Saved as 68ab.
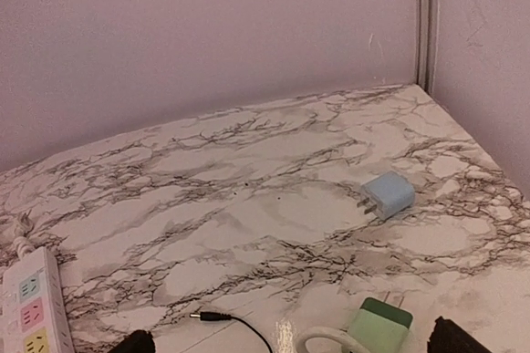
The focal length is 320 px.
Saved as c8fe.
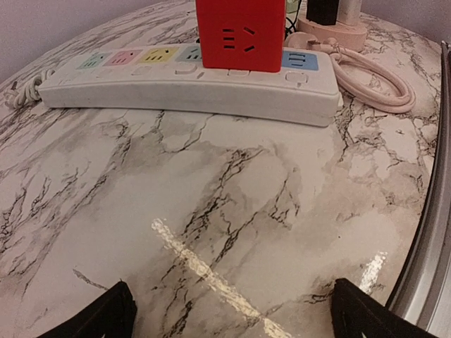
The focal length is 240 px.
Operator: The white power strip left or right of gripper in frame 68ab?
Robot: Left.
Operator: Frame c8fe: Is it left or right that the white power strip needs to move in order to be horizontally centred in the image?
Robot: Right.
